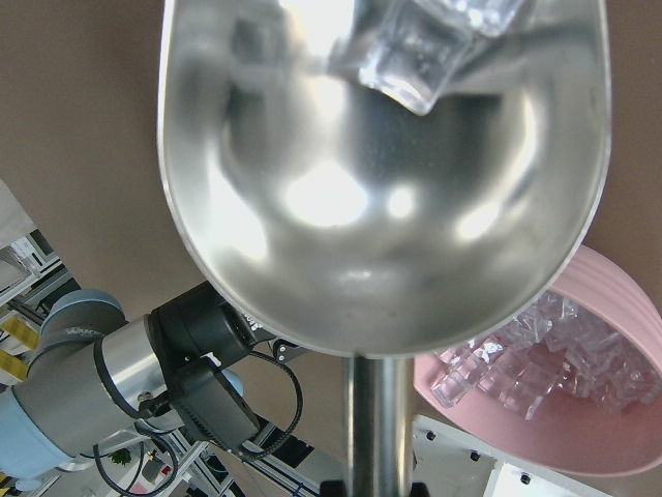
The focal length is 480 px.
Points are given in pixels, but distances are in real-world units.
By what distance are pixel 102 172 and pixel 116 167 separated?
5.5 centimetres

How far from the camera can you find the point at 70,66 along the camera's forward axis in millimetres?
600

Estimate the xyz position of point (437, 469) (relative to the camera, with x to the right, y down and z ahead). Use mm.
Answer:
(139, 295, 633)

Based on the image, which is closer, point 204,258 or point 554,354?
point 204,258

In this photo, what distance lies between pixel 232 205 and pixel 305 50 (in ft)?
0.159

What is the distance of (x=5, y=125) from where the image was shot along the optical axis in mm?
862

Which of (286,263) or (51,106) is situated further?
(51,106)

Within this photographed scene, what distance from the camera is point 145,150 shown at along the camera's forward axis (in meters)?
0.618

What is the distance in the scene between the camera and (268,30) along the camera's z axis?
13.1 cm

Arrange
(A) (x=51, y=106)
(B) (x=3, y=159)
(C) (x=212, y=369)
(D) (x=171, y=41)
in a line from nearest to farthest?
1. (D) (x=171, y=41)
2. (C) (x=212, y=369)
3. (A) (x=51, y=106)
4. (B) (x=3, y=159)

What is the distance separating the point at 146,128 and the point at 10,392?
1.080 ft

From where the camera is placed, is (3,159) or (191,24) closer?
(191,24)

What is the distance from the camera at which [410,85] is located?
13.7 cm

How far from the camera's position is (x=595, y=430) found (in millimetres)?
355

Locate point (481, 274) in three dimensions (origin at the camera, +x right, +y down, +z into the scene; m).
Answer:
(0.042, 0.008, 0.134)

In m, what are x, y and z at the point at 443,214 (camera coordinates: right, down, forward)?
(0.032, -0.009, 0.140)

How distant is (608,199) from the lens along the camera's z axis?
0.312 metres

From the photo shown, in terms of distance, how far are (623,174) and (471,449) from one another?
0.414 metres

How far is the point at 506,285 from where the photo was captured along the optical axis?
131 mm

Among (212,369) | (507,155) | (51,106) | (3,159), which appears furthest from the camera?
(3,159)

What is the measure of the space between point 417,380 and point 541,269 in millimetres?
295

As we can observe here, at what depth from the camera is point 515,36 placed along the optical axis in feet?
0.450

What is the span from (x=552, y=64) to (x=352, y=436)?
11.7 centimetres
